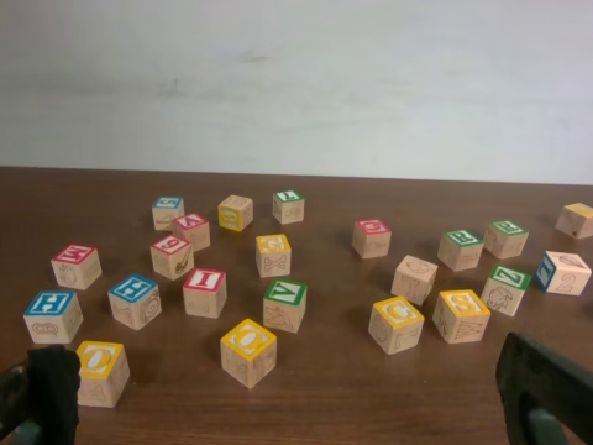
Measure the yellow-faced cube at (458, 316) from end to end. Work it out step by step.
Actual span ≈ 4.5 cm
Edge pixels: (432, 318), (489, 314)
Span in the image = √((489 − 432)² + (318 − 314)²) = 57 px
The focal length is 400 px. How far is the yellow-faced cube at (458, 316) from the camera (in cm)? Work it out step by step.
Distance = focal length × actual span ÷ span in the image = 400 × 4.5 ÷ 57 = 31.6 cm
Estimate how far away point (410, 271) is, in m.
0.371
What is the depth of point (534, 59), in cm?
54.3
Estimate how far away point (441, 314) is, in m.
0.340
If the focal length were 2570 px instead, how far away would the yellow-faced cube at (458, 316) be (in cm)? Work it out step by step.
Distance = focal length × actual span ÷ span in the image = 2570 × 4.5 ÷ 57 = 202.9 cm
